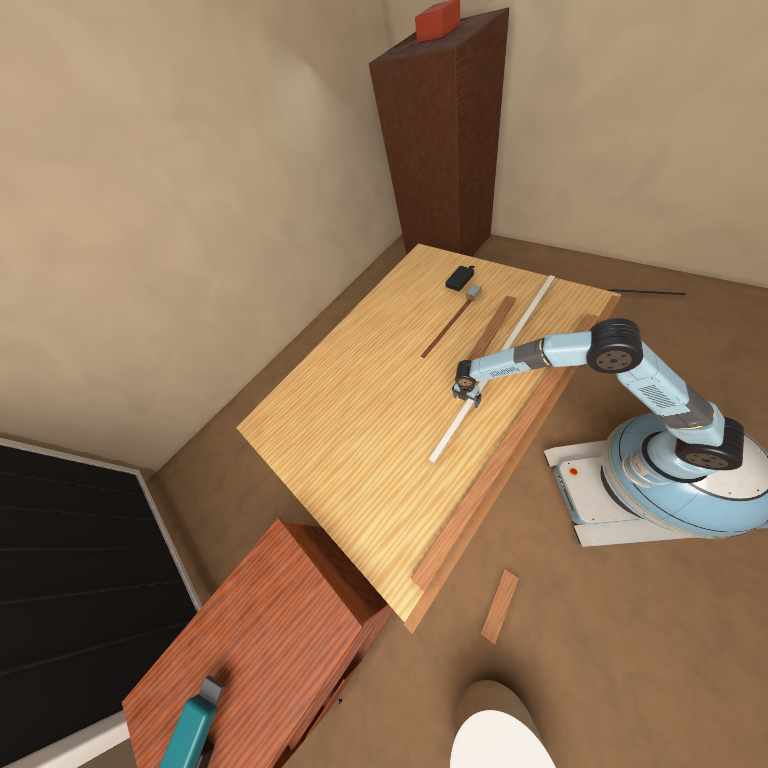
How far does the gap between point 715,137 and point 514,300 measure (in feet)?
5.55

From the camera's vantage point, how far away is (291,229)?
2495 millimetres

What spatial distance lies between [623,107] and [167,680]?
3.84m

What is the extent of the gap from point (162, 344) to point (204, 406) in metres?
0.73

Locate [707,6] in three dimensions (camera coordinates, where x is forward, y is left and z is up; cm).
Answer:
(140.6, -168.6, 196.8)

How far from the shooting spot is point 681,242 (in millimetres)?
2148

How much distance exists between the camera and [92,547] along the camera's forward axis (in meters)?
1.50

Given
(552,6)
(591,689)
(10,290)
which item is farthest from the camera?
(552,6)

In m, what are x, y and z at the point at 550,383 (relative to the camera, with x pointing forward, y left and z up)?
(1.254, -0.774, 0.002)

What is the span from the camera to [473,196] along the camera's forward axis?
249.7cm

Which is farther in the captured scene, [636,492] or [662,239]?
[662,239]

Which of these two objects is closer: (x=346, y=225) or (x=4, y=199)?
(x=4, y=199)

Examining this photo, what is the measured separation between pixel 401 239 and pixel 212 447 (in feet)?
10.71

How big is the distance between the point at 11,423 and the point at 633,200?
4.73 metres

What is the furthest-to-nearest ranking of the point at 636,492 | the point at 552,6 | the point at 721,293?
the point at 721,293 → the point at 552,6 → the point at 636,492

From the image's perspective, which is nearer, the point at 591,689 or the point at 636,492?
the point at 636,492

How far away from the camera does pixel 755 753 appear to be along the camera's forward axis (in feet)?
3.61

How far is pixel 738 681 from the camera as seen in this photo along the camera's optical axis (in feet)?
3.92

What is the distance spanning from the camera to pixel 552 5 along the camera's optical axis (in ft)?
5.60

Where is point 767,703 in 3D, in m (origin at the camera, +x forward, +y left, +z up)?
(1.151, -1.636, -1.363)

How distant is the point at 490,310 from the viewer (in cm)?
159.4

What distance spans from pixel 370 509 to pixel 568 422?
1562 mm

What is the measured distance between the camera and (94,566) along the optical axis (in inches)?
56.49
